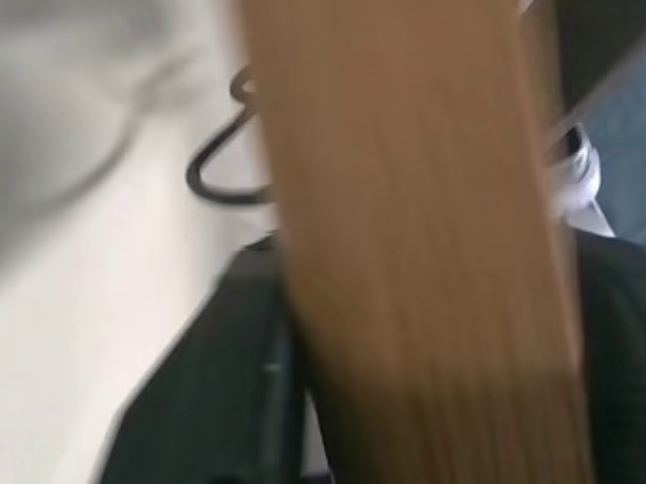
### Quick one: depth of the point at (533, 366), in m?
Approx. 0.065 metres.

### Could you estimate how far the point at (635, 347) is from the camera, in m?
Approx. 0.063 metres.

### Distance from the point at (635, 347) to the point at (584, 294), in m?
Approx. 0.010 metres.

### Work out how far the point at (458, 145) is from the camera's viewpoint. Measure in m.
Approx. 0.063 metres.

